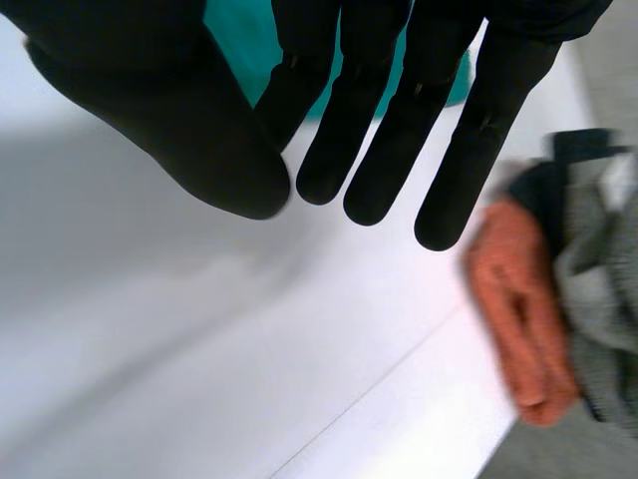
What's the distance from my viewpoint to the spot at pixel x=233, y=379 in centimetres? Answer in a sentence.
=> The distance between the lens and the spot at pixel x=233, y=379 is 19.8 cm.
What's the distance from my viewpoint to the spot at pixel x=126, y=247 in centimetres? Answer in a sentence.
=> The distance between the lens and the spot at pixel x=126, y=247 is 17.7 cm.
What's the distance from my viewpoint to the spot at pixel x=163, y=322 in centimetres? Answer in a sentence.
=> The distance between the lens and the spot at pixel x=163, y=322 is 18.2 cm.
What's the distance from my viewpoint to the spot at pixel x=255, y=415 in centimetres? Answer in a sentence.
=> The distance between the lens and the spot at pixel x=255, y=415 is 20.2 cm.
